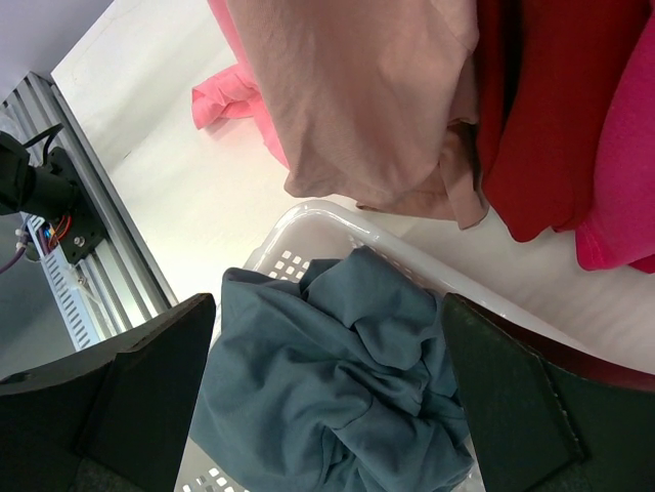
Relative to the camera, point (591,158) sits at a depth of 18.7cm.
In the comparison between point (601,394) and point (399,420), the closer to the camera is point (601,394).
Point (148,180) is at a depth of 53.3cm.
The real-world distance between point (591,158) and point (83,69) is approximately 74.3cm.
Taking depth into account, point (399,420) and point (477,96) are 21.8cm apart.
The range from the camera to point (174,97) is 55.2cm.
